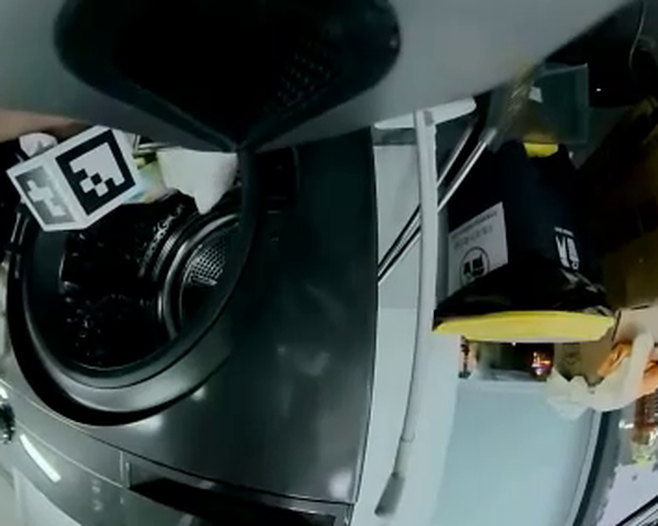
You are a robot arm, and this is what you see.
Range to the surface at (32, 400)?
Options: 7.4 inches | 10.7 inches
7.4 inches

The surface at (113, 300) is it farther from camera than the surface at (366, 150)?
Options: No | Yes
Yes

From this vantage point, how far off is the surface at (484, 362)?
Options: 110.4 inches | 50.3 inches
50.3 inches

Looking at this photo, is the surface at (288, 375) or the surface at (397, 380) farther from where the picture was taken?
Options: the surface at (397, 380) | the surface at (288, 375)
the surface at (397, 380)

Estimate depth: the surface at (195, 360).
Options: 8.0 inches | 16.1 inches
8.0 inches

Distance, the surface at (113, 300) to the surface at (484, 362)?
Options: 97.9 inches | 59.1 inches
59.1 inches

